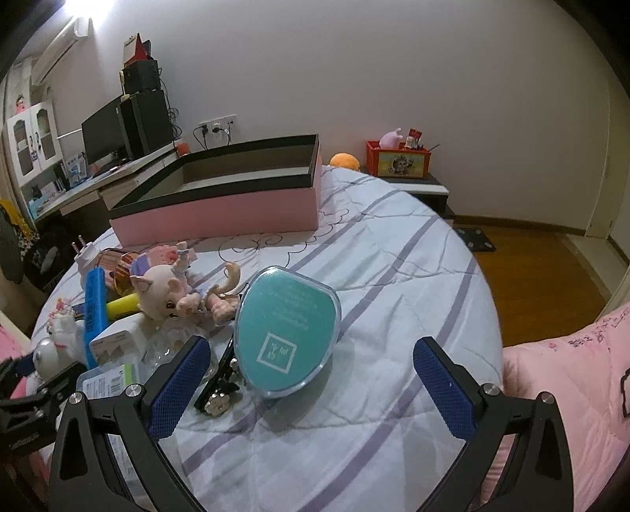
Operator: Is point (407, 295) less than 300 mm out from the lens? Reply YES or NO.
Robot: YES
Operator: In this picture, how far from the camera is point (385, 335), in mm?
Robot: 140 mm
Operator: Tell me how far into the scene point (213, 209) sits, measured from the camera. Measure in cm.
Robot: 23.2 cm
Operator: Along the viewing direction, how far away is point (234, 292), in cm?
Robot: 18.3 cm
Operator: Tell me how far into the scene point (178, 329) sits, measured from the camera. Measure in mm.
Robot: 141 mm
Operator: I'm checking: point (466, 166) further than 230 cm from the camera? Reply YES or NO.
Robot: NO
